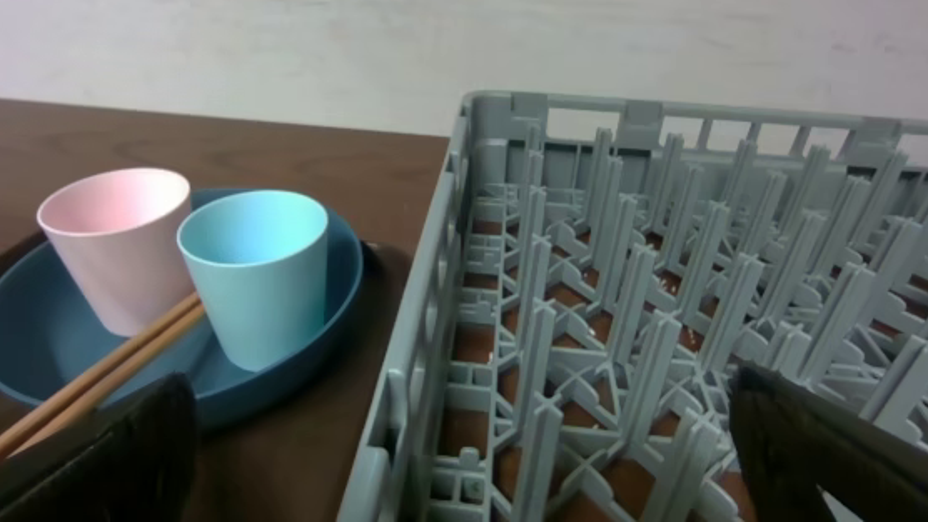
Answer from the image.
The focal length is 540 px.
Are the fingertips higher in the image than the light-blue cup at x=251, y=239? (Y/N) N.
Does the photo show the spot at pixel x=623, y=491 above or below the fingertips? The spot at pixel x=623, y=491 appears below the fingertips in the photo.
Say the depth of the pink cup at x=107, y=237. The depth is 27.5 cm.
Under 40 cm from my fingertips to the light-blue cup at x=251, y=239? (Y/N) Y
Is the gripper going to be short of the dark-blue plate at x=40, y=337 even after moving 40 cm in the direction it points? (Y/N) N
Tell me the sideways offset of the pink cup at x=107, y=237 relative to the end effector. That's 17.8 cm left.
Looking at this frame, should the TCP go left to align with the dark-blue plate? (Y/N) Y
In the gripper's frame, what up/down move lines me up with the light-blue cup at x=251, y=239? Move 7.0 cm down.
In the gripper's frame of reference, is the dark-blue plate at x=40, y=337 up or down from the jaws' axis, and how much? Shift 11.6 cm down.
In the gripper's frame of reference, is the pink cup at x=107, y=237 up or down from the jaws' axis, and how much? Go 5.2 cm down.
